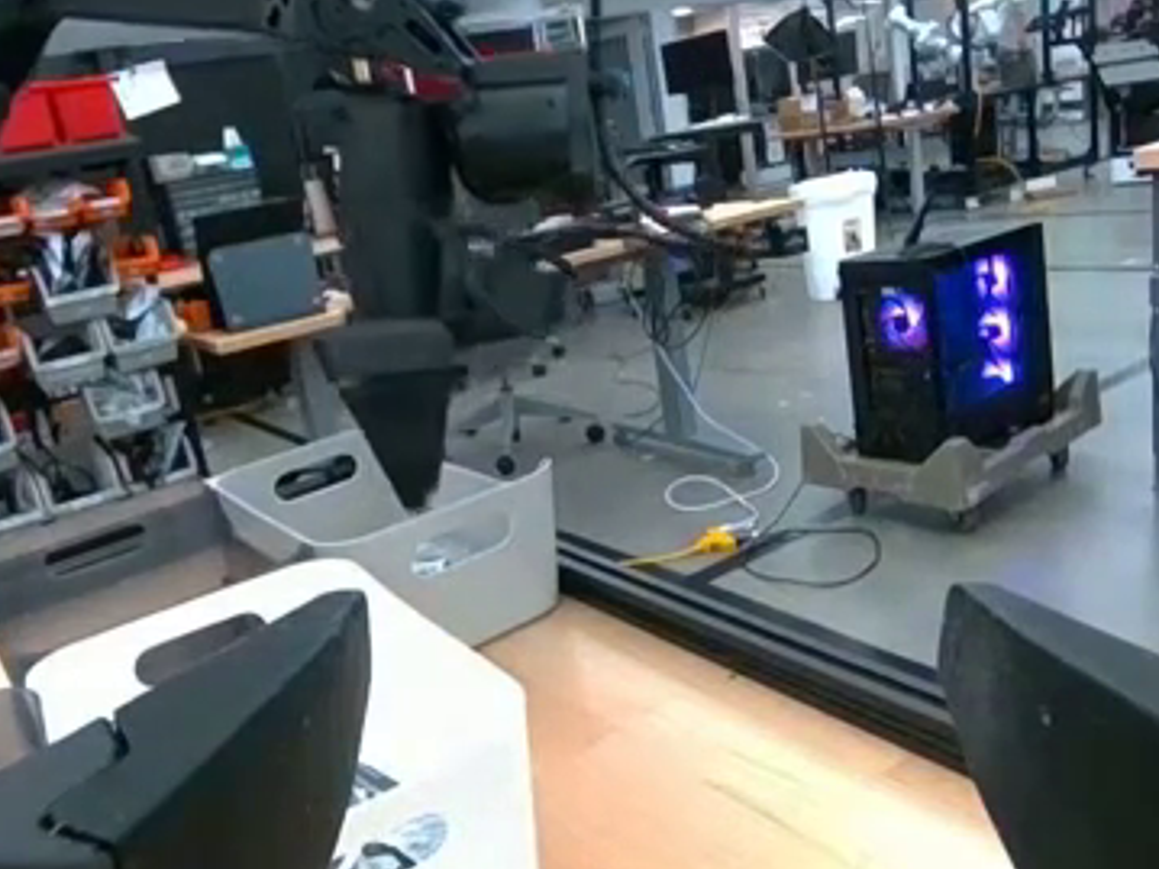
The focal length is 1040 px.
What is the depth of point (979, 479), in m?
2.429
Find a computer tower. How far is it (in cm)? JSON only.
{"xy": [944, 302], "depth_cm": 247.4}
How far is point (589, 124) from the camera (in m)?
0.508
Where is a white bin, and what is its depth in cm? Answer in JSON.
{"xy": [837, 198], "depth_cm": 395.1}
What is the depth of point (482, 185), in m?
0.522
